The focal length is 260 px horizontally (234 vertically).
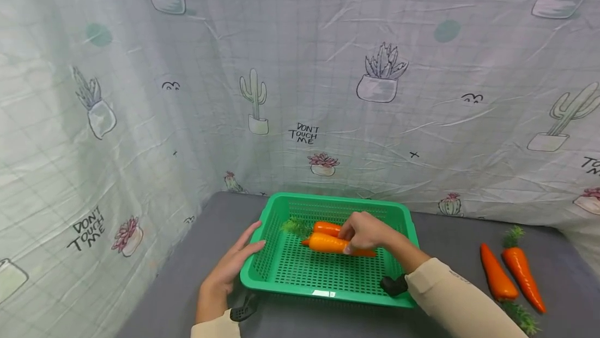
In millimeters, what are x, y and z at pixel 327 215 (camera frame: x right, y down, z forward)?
(73, 133, 664)

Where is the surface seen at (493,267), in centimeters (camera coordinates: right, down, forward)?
(43.5, 24.4, 54.8)

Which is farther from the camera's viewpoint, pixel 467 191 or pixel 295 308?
pixel 467 191

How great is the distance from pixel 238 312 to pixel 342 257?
268 mm

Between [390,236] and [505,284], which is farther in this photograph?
[505,284]

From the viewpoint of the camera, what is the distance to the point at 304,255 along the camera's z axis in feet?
2.055

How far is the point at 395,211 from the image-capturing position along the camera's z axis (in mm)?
608

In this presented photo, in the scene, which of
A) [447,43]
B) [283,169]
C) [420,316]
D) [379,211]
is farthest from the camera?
[283,169]

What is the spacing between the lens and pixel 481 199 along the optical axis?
2.089 ft

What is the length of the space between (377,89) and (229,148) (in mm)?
417

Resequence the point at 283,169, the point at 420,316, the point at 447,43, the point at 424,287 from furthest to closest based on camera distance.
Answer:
the point at 283,169, the point at 420,316, the point at 447,43, the point at 424,287

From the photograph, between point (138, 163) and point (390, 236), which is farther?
point (138, 163)

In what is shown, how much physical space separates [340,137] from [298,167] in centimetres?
15.8

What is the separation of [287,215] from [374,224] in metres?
0.267

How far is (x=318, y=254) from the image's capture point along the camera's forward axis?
0.626 metres

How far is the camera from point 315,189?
0.740m

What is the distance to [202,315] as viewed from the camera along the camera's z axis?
446mm

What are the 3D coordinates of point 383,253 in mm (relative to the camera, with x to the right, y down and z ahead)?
(207, 232, 622)

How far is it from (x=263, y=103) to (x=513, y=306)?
686mm

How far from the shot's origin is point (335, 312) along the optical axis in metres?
0.522

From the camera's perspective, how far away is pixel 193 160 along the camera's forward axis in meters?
0.698

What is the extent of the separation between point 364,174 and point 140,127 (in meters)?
0.518

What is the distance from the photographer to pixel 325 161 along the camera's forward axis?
2.164 ft
